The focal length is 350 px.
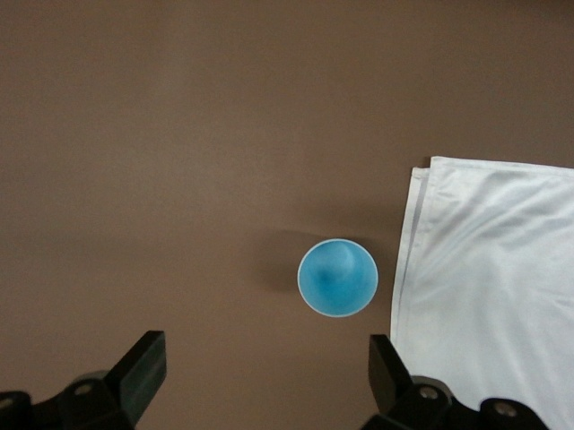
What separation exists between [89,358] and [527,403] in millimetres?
543

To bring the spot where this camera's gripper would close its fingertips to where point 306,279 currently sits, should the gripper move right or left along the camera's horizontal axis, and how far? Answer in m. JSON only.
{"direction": "right", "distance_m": 0.029}

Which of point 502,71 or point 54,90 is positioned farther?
point 54,90

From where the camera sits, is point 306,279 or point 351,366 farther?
point 351,366

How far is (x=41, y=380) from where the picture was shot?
0.442 metres

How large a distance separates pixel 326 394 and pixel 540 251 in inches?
12.08

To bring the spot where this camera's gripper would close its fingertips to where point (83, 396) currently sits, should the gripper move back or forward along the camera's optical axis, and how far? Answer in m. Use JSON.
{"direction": "back", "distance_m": 0.063}

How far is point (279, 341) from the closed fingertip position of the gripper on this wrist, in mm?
277

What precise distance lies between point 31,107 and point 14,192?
0.351ft

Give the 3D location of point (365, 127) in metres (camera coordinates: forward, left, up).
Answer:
(0.404, -0.088, 0.106)

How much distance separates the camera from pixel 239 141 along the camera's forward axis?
1.353 ft

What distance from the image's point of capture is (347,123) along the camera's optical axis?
1.329ft

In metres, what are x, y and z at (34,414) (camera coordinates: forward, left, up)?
(0.100, 0.074, -0.057)

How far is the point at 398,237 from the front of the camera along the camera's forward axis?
411mm

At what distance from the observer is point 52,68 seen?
0.416m

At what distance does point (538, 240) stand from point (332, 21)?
0.349 m

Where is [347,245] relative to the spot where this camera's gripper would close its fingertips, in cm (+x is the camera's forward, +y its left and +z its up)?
(23.9, -7.7, 3.1)

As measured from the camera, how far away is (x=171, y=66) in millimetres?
410

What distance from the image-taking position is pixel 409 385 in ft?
0.370

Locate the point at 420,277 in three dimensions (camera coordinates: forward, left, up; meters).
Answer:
(0.411, -0.155, -0.069)

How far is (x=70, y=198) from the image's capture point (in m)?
0.426

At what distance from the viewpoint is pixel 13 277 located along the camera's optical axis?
1.427ft

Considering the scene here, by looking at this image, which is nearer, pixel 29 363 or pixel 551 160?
pixel 551 160

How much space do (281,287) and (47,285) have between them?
29.6cm

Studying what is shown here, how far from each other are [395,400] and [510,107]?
40.3 cm
